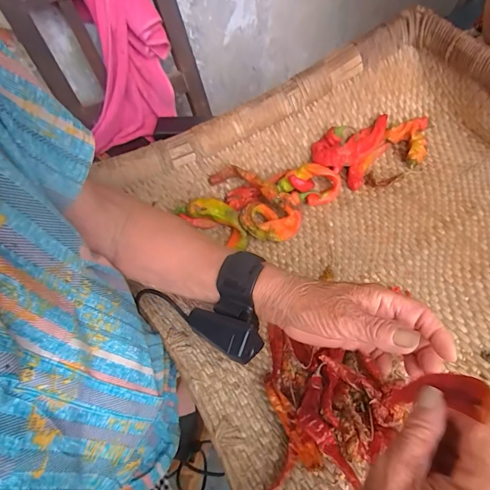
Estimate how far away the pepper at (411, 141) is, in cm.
54.5
